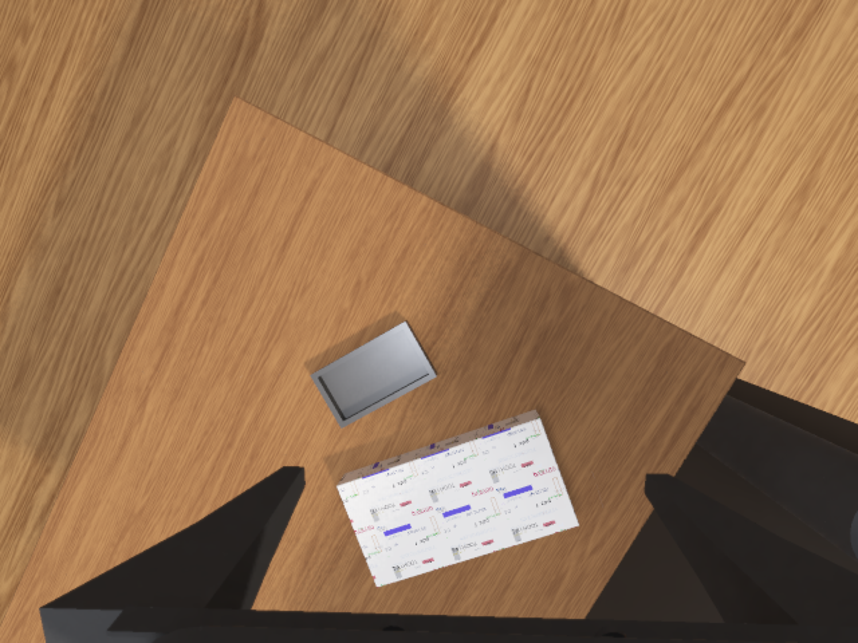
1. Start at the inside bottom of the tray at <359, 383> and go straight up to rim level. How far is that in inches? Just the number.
0.4
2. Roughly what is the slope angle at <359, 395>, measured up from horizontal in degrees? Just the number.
0
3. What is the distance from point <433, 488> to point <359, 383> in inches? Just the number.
4.7
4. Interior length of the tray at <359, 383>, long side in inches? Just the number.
3.7
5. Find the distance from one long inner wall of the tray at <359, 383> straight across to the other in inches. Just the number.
1.9
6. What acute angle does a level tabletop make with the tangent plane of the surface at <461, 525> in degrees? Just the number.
0
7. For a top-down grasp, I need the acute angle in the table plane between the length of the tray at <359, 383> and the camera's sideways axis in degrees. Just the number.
30
